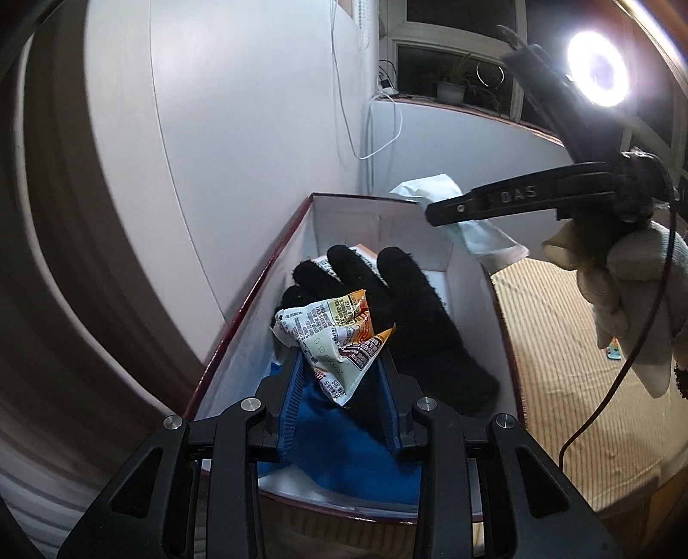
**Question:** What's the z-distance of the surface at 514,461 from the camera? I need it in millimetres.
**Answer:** I'd estimate 44 millimetres.

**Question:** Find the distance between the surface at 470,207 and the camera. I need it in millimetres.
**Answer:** Approximately 123 millimetres.

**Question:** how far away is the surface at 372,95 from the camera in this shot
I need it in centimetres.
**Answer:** 56.5 centimetres from the camera.

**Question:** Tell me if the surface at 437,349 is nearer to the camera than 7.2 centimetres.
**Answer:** No

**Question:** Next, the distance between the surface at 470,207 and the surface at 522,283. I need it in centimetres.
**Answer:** About 28.2 centimetres.

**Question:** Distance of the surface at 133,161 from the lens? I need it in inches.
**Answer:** The surface at 133,161 sits about 2.8 inches away.

